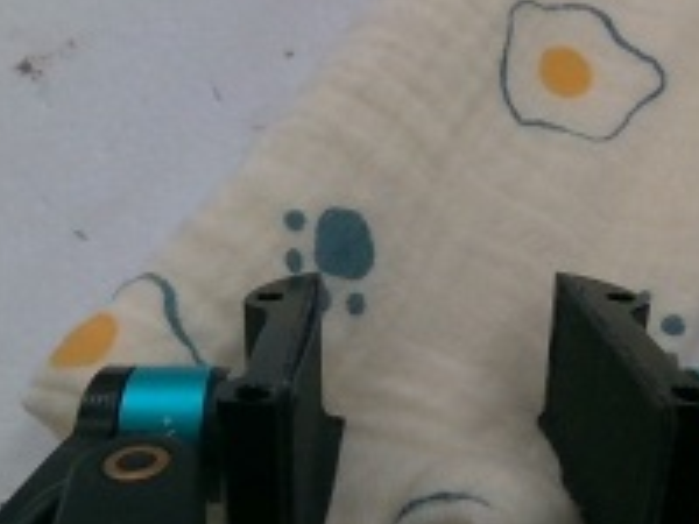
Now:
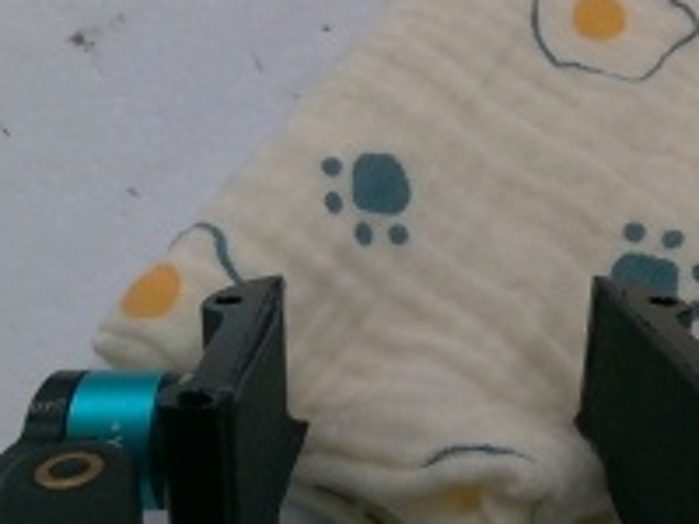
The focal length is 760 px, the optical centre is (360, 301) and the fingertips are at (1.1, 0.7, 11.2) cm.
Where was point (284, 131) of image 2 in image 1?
[245, 173]
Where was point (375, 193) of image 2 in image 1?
[338, 255]
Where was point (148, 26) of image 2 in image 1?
[100, 52]
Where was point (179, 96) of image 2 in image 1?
[132, 129]
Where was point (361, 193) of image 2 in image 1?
[324, 254]
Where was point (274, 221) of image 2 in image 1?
[229, 279]
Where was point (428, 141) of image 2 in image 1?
[394, 198]
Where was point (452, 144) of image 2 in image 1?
[417, 204]
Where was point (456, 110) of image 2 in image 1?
[423, 163]
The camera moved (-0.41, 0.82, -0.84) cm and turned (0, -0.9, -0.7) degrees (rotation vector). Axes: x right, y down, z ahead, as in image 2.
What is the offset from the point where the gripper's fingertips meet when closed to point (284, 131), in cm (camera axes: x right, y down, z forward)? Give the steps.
Same point in image 1: (245, 173)
Lens distortion: small
Corrected for the turn = (245, 173) rotated by (0, 0.9, 0.7) degrees = (259, 172)
Disparity in y = 172 - 131 = 41 px
Pixels from centre = 172 - 301 = -129 px
Depth = (focal length * move down - pixels from centre * move ahead) / disparity = (760 * 0.82 - (-129) * (-0.84)) / 41 = (623.2 - 108.36) / 41 = 514.84 / 41 = 12.6 cm
Right of the camera = (x - centre x) * depth / focal length = (284 - 360) * 12.6 / 760 = -1.3 cm
Down from the camera = (y - centre y) * depth / focal length = (131 - 301) * 12.6 / 760 = -2.8 cm
From the fingertips = (right, down, depth) - fingertips = (-1.3, -2.8, 12.6) - (1.1, 0.7, 11.2) = (-2.4, -3.5, 1.4) cm
Is that point where the fingertips would close? no
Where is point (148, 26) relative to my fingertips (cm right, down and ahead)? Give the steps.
Same point in image 1: (100, 52)
Lens distortion: small
Corrected for the turn = (100, 52) rotated by (0, 0.9, 0.7) degrees = (116, 50)
Disparity in x = 116 - 148 = -32 px
Pixels from centre = 116 - 360 = -244 px
Depth = (focal length * move right - pixels from centre * move ahead) / disparity = (760 * (-0.41) - (-244) * (-0.84)) / (-32) = (-311.6 - 204.96) / (-32) = -516.56 / (-32) = 16.1 cm
Right of the camera = (x - centre x) * depth / focal length = (148 - 360) * 16.1 / 760 = -4.5 cm
Down from the camera = (y - centre y) * depth / focal length = (26 - 301) * 16.1 / 760 = -5.8 cm
From the fingertips = (right, down, depth) - fingertips = (-4.5, -5.8, 16.1) - (1.1, 0.7, 11.2) = (-5.6, -6.5, 4.9) cm
Is that point where the fingertips would close? no
